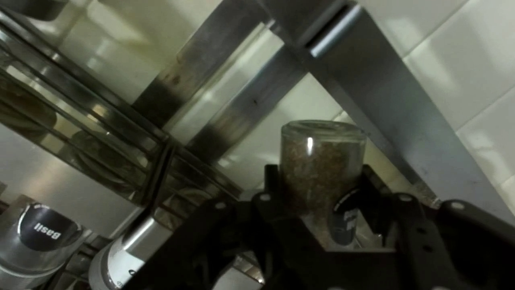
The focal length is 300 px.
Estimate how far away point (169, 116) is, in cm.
20.2
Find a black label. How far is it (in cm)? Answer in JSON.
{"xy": [49, 232], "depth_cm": 14.9}
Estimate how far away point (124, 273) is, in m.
0.197
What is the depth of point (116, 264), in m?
0.199
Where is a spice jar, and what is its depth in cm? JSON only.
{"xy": [322, 144], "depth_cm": 12.8}
